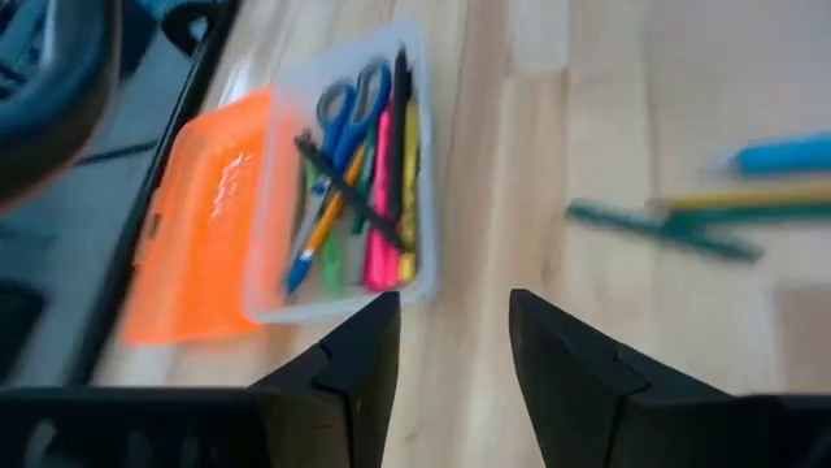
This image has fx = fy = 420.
Need depth of the green pen located at (658,226) from the camera.
Answer: 0.212 metres
The blue marker located at (783,155): how do the jaws need to move on all three axes to get there?
Answer: right 0.158 metres / up 0.026 metres / forward 0.097 metres
Estimate the left/right move needed to align the gripper with the green pen located at (658,226).
Answer: right 0.111 metres
lateral offset of the orange-and-blue pen located at (318,234) from the gripper fingers?
Answer: left 0.079 metres
how far is the orange-and-blue pen located at (318,234) in front of gripper along the direction its pointing
Answer: 0.174 metres
